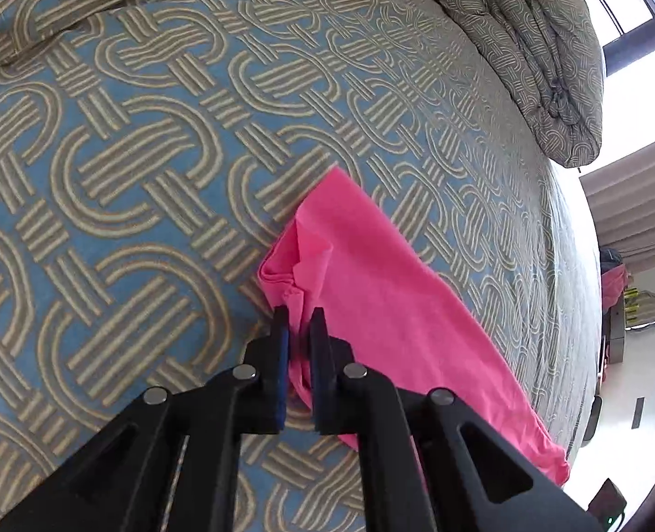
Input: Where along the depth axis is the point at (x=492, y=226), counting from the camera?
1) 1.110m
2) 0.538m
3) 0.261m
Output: 3
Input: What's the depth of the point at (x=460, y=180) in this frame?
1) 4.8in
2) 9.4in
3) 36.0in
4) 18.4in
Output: 2
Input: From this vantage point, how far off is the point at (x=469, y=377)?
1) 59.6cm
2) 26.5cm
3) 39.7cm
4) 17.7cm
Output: 4
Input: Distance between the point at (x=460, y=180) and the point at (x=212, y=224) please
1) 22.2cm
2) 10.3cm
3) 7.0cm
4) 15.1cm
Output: 1
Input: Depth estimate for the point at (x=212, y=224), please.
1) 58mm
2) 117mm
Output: 2
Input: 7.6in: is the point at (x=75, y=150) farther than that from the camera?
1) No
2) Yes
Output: 1
